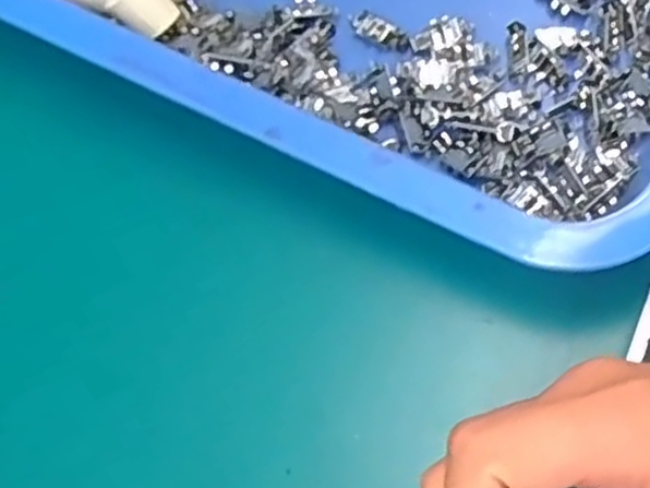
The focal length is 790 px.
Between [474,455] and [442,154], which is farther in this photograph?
[442,154]

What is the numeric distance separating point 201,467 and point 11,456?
2.41 inches

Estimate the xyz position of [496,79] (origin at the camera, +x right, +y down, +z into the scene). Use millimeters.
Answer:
(69, -66, 313)

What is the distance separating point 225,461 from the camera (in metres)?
0.319

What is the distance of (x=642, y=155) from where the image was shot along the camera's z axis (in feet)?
0.933

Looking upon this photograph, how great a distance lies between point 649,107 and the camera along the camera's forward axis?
0.294 meters

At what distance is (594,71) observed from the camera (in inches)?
11.89

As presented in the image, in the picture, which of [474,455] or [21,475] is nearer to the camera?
[474,455]

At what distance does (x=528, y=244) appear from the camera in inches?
9.90

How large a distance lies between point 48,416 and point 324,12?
0.610ft

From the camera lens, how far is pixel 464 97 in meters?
0.309

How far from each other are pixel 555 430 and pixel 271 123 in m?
0.156

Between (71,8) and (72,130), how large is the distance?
0.057m

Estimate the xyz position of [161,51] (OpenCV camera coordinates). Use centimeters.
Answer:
(-5.4, -6.8, 31.3)

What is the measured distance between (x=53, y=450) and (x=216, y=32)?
16.8 cm

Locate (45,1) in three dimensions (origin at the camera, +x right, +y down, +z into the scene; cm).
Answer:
(-9.7, -8.8, 33.3)

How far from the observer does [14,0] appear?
33.4 cm

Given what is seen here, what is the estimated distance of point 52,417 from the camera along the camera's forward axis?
318mm

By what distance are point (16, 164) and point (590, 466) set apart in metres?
0.274

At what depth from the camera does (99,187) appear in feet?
1.189
